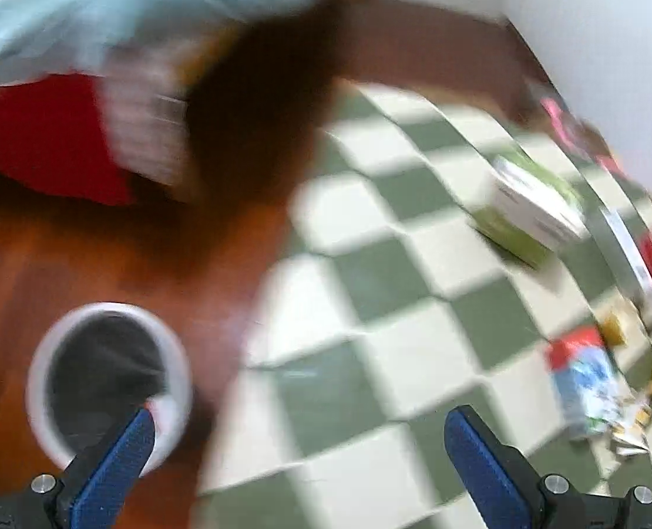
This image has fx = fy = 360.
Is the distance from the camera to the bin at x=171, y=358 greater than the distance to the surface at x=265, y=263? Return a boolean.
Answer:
False
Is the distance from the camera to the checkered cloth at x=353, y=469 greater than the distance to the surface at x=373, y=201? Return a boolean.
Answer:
False
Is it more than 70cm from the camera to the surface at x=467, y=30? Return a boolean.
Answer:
True
